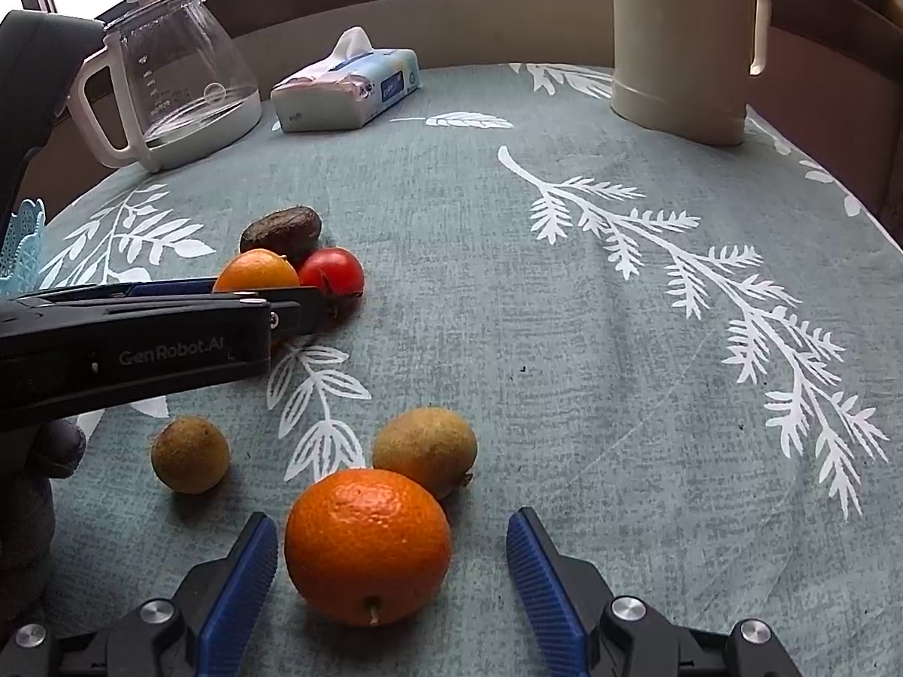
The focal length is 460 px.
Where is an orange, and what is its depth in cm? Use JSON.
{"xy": [365, 536], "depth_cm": 9.3}
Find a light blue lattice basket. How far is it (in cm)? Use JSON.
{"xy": [13, 285], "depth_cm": 22.1}
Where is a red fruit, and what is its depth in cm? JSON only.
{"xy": [331, 268], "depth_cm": 18.2}
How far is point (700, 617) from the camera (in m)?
0.09
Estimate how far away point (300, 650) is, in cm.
10.7
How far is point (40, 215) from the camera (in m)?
0.24
